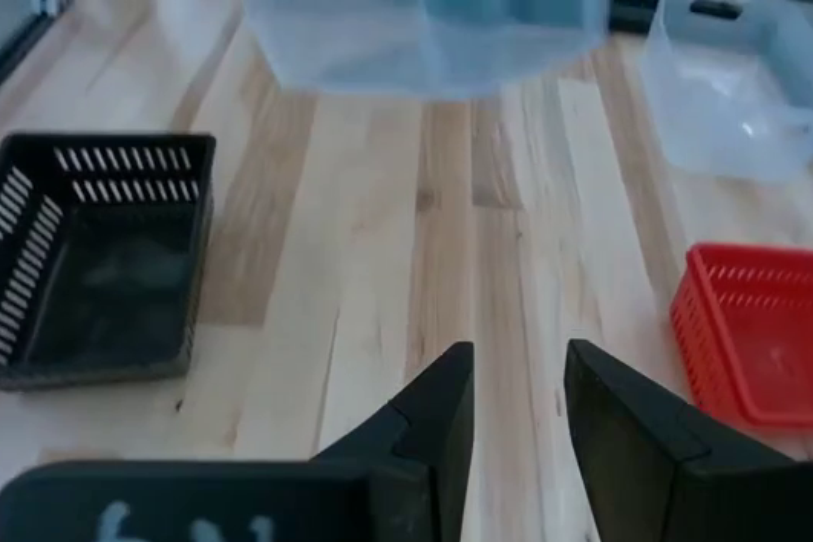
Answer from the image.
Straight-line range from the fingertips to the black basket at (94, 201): 34.8 cm.
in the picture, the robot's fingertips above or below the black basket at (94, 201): Below.
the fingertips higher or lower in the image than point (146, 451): Higher.
